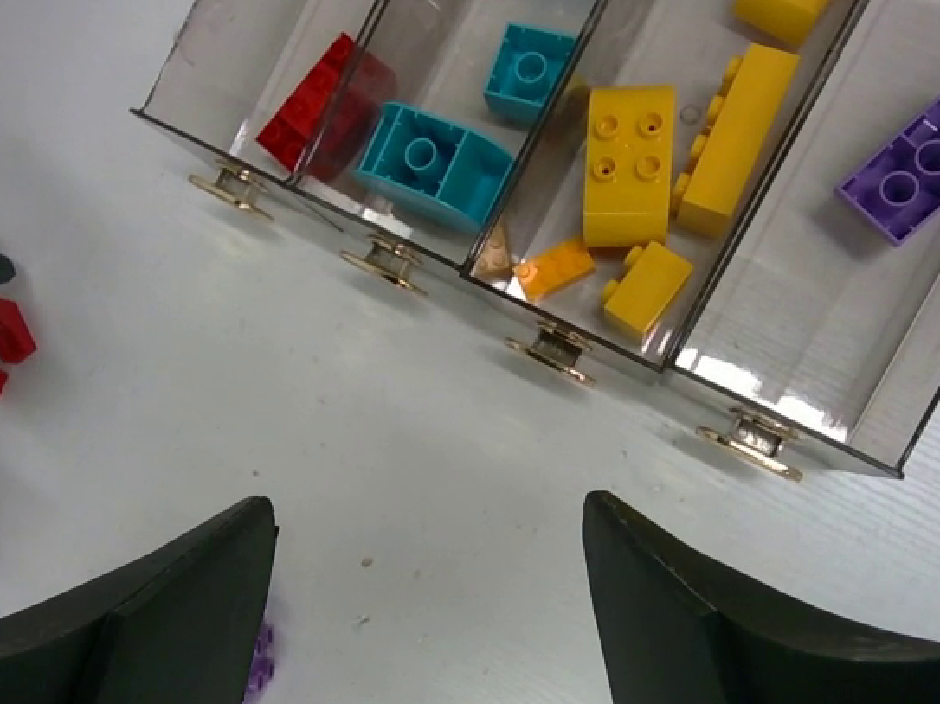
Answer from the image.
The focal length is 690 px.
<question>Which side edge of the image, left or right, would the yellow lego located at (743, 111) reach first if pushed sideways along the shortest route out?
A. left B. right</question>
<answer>B.</answer>
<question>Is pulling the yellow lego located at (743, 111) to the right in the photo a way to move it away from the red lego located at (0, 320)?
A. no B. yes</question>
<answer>B.</answer>
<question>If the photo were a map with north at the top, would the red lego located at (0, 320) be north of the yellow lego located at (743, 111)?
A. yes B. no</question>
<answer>B.</answer>
